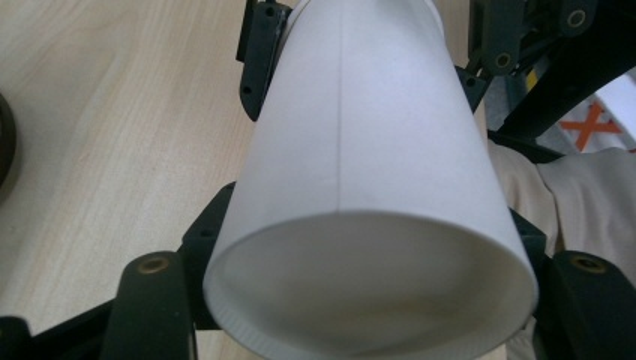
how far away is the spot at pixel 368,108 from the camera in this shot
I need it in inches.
2.6 inches
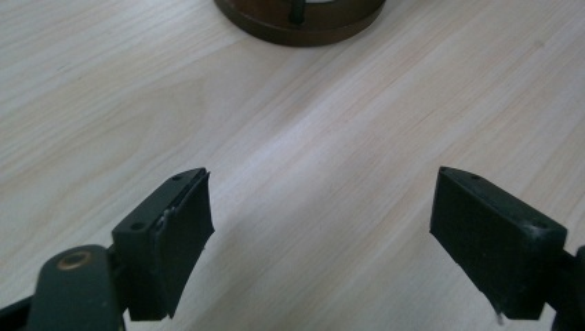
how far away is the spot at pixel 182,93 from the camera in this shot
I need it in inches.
5.8 inches
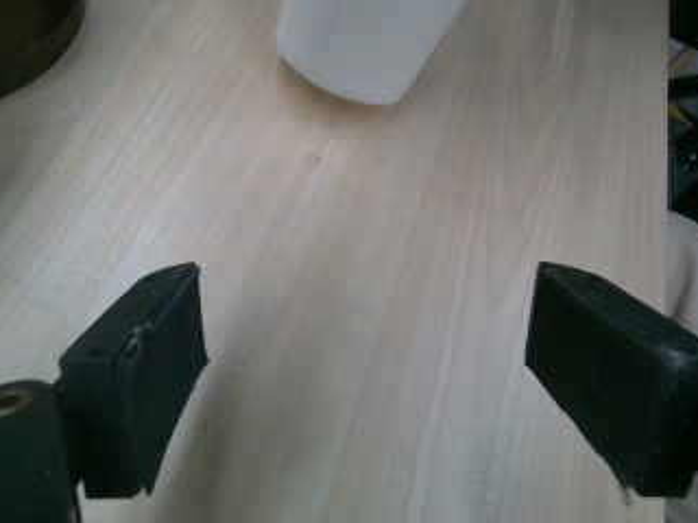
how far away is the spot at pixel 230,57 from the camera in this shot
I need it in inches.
7.1 inches
